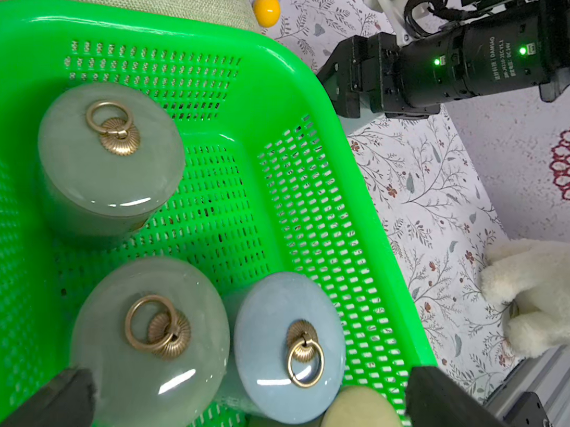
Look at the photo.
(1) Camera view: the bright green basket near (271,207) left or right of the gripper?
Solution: right
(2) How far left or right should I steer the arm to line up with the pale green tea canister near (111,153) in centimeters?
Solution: 7.8 to the left
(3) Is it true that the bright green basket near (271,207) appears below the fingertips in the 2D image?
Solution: no
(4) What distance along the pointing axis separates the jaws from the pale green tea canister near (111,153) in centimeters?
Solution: 10.9
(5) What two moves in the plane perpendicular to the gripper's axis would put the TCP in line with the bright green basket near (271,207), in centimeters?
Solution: 1.0 to the right / 8.1 down
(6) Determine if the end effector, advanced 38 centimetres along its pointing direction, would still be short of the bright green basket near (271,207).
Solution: no
